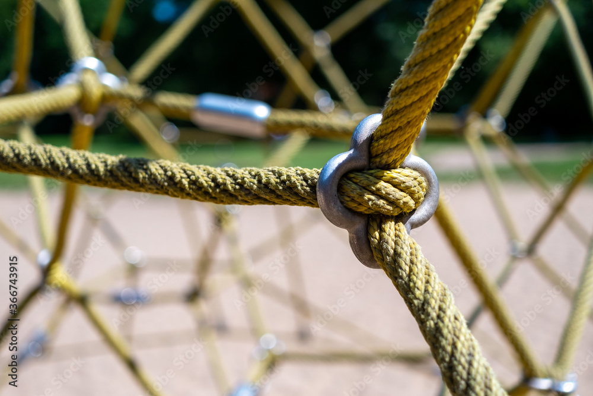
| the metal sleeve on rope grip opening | 3 centimeters. |
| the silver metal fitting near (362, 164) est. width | 5 centimeters. |
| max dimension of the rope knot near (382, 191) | 4 centimeters. |
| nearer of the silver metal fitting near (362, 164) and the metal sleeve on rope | The silver metal fitting. |
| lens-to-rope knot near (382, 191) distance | 31 centimeters. |
